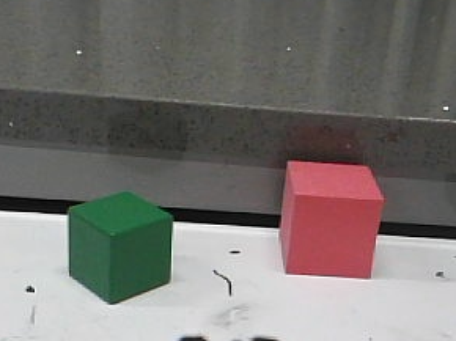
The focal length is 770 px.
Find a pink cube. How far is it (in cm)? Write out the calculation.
Position in the image: (332, 205)
Opposite edges: (327, 274), (336, 164)
Apparent size = √((336 - 327)² + (274 - 164)²) = 110 px
Actual size ≈ 7.9 cm
Distance from the camera = focal length · actual size / apparent size = 770 · 7.9 / 110 = 55.3 cm
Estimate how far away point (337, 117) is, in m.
0.55
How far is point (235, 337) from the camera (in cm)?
45.5
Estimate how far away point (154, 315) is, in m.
0.47
